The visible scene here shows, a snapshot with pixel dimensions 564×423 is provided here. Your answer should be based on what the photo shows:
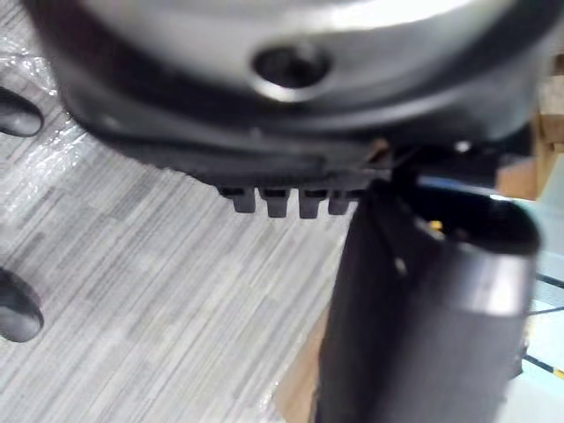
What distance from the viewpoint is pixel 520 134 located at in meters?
0.054

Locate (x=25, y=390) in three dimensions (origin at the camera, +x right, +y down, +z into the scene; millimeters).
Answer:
(-583, 360, 545)

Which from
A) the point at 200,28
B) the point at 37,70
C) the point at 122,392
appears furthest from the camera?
the point at 122,392

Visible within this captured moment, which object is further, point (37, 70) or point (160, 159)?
point (37, 70)

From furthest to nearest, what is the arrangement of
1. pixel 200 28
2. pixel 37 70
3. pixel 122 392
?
pixel 122 392
pixel 37 70
pixel 200 28

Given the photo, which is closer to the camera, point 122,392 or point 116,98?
point 116,98

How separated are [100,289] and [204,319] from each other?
26.1cm

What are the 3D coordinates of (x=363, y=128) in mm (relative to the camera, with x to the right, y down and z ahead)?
(13, -18, 49)

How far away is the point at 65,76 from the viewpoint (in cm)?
4.6

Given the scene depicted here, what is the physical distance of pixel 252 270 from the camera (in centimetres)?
77.9

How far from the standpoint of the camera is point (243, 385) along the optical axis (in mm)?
862

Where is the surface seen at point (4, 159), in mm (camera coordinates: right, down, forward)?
(-541, -122, 475)

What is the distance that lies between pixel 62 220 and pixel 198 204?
0.885ft

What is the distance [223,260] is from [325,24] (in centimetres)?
72.4

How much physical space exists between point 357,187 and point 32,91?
680 mm

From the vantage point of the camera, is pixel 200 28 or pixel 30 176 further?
pixel 30 176

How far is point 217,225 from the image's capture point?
2.272 feet

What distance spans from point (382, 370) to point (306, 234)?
81.5cm

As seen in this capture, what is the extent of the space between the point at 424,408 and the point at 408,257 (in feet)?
0.091

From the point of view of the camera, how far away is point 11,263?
50.0 centimetres

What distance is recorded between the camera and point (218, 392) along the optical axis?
0.810 meters

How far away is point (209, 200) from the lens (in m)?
0.669

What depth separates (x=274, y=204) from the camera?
120 millimetres
